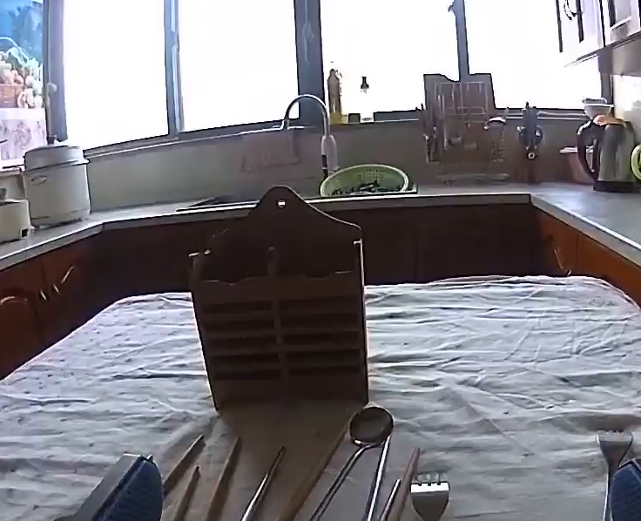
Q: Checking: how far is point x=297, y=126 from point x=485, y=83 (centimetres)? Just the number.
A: 84.0
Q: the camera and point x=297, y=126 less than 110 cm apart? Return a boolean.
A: false
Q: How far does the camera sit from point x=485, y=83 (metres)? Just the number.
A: 1.952
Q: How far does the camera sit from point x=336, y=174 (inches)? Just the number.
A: 76.4
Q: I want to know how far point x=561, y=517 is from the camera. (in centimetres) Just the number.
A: 26.9
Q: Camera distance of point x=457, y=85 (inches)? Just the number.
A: 73.5
